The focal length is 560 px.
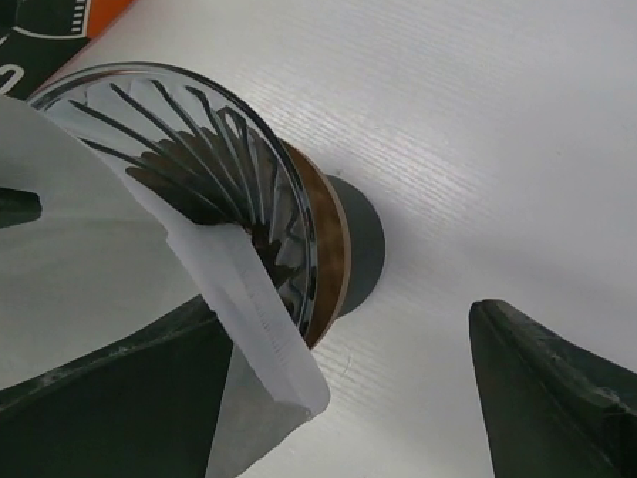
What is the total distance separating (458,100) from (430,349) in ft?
0.487

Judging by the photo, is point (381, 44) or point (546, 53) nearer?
point (546, 53)

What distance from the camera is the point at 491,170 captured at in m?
0.319

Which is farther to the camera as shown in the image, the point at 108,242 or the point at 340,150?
the point at 340,150

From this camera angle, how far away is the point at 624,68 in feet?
0.985

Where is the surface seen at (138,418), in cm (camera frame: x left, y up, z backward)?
(2.8, -2.8, -8.8)

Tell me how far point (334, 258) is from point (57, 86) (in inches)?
4.01

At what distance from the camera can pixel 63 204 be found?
0.510ft

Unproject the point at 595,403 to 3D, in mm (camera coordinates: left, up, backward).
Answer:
(-38, -23, -74)

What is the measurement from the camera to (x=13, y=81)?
374 millimetres

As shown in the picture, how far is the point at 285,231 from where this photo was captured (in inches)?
6.04

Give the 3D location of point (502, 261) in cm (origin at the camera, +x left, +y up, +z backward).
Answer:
(-10.7, -1.3, -31.8)

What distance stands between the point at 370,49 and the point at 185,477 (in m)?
0.284

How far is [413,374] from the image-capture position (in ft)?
1.089

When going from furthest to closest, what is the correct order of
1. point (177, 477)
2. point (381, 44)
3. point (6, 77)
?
point (6, 77), point (381, 44), point (177, 477)

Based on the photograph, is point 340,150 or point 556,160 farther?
point 340,150

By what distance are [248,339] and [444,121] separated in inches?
9.43

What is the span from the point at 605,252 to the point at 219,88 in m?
0.248

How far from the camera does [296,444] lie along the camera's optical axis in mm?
351

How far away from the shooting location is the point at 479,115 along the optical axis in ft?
1.053

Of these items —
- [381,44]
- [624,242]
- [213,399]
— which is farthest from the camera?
[381,44]

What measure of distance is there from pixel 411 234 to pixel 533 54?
12.6cm

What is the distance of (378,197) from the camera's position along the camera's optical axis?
13.27 inches
